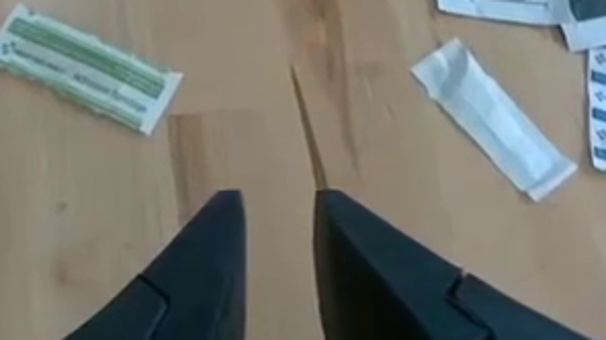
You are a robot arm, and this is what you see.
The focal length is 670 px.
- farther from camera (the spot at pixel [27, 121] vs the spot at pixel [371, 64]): The spot at pixel [371, 64]
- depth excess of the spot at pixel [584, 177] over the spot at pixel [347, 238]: 14.5 cm
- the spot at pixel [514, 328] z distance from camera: 6.7 cm
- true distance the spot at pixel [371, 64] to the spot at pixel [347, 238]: 15.1 cm
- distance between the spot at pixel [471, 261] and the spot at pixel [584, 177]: 5.3 cm
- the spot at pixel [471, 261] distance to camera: 21.2 cm
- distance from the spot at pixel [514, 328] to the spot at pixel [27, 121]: 16.8 cm
